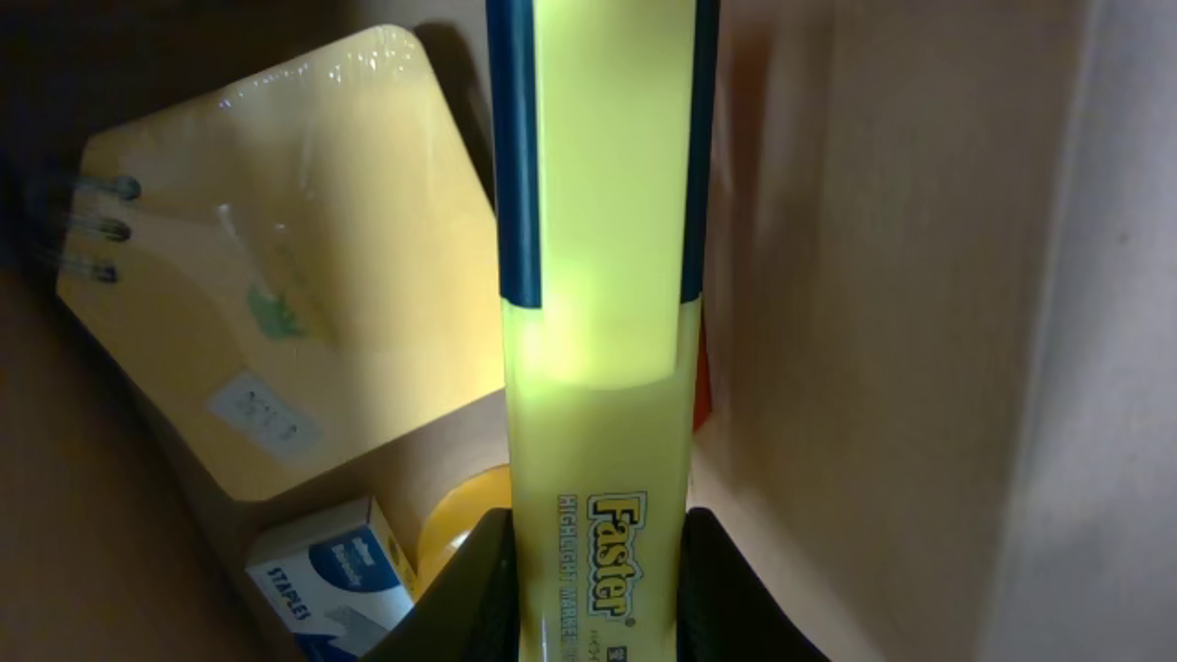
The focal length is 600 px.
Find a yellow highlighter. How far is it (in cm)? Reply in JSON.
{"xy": [602, 63], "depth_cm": 5.5}
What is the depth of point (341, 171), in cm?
11.4
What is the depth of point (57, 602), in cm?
9.5
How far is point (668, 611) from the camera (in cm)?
8.2
